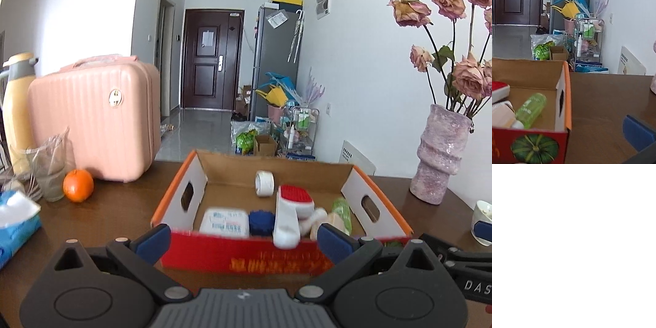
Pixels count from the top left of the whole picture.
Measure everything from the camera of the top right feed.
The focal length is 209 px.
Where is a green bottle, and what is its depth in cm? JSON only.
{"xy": [532, 109], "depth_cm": 33.1}
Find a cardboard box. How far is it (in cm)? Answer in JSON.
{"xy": [539, 147], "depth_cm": 23.3}
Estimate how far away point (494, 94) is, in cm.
33.5
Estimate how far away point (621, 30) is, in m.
1.463
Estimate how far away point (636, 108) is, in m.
0.399
